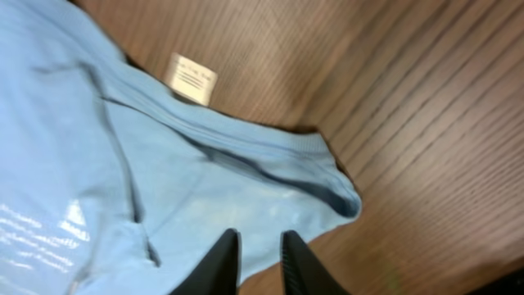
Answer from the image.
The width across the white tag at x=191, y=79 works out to 0.029 m.
